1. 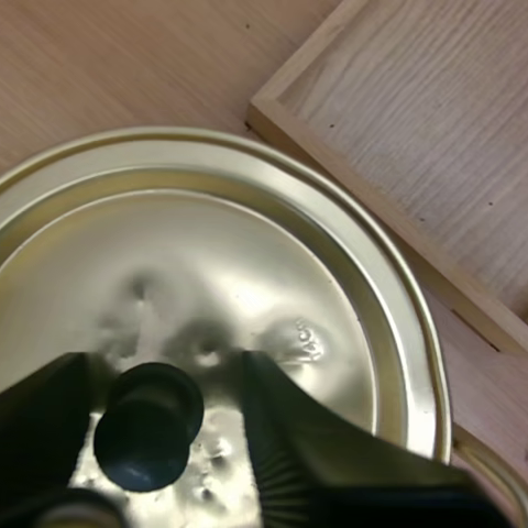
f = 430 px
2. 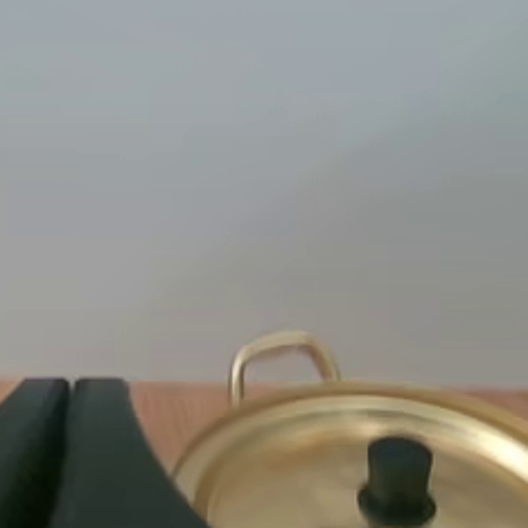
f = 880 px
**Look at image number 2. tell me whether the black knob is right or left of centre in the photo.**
Right

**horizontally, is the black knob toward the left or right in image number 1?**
Left

